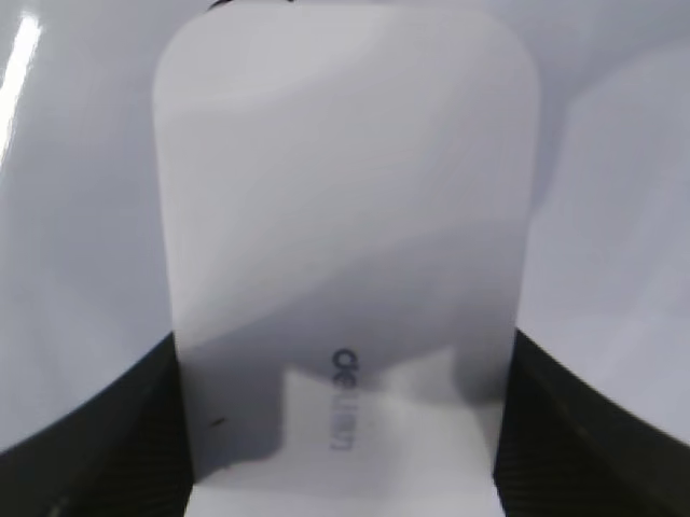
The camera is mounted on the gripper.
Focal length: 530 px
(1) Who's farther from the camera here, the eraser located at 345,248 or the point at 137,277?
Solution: The point at 137,277
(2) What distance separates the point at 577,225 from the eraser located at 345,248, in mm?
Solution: About 161 mm
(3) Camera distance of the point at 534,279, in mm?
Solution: About 226 mm
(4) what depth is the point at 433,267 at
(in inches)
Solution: About 3.6 in
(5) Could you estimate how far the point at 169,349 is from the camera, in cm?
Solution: About 9.9 cm
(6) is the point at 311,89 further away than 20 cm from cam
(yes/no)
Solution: No
